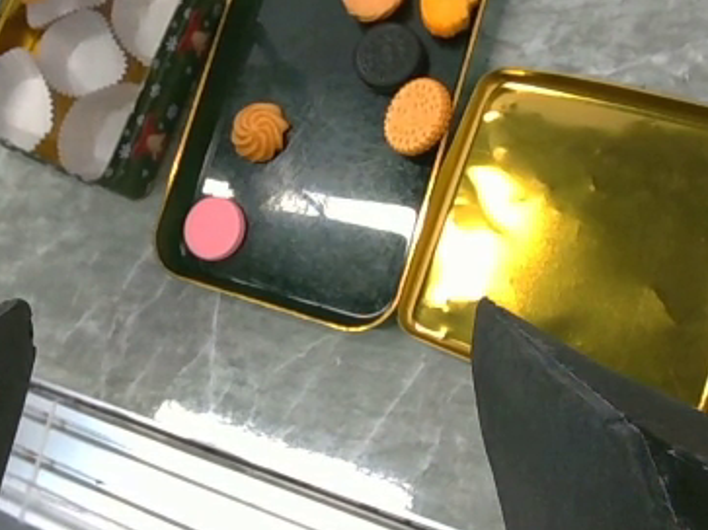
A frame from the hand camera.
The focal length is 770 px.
the surface at column 615, row 53 distance from lens = 46.7 centimetres
the surface at column 196, row 511 distance from lens = 50.3 centimetres
true distance the surface at column 615, row 53 to the surface at column 88, row 199 = 38.3 centimetres
camera depth of the surface at column 291, row 279 = 50.5 centimetres
